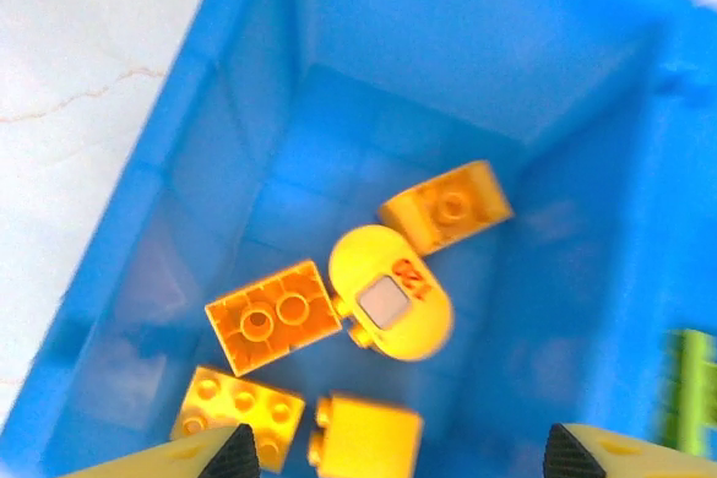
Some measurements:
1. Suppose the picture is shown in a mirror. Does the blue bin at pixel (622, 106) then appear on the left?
Yes.
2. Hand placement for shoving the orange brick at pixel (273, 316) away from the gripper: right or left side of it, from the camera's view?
Right.
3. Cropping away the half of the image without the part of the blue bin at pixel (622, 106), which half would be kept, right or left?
Right.
